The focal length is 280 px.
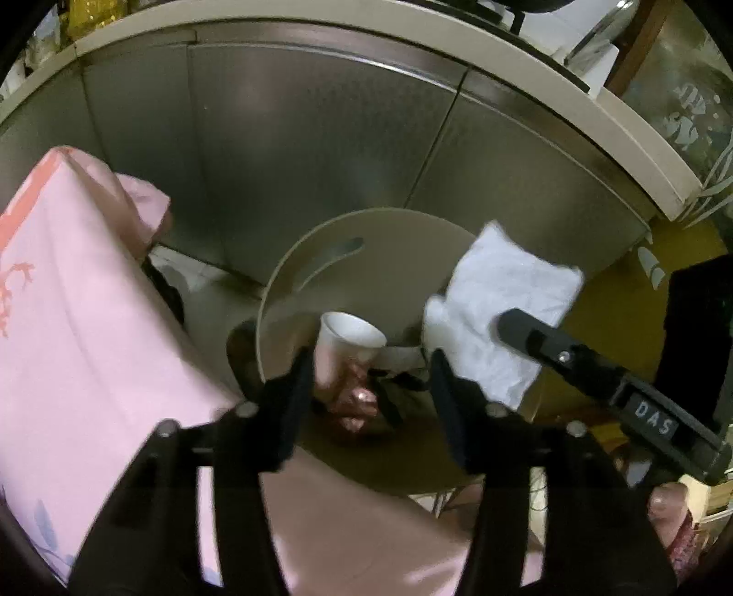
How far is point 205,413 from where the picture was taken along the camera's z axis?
0.097 metres

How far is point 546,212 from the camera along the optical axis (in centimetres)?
33.6

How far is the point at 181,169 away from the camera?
1.377 ft

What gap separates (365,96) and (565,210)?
0.308m

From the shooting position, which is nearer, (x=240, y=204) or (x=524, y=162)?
(x=524, y=162)

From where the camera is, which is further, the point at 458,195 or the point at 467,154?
the point at 458,195

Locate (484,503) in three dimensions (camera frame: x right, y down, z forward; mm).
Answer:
(23, 43, 42)

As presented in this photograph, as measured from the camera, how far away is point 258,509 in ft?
0.143

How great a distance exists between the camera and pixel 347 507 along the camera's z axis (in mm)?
95

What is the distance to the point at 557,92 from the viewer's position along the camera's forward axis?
19.1 centimetres

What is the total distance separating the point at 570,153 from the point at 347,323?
34.2 cm

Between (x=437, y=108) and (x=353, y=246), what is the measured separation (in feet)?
0.628

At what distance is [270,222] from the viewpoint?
19.70 inches

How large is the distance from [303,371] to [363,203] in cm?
35.1

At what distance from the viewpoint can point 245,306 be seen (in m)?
0.738

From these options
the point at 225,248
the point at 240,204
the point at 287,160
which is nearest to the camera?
the point at 287,160

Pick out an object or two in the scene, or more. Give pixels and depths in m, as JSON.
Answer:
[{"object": "bin", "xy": [284, 284], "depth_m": 0.191}]

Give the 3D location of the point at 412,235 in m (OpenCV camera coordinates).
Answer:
(0.037, -0.048, 0.242)
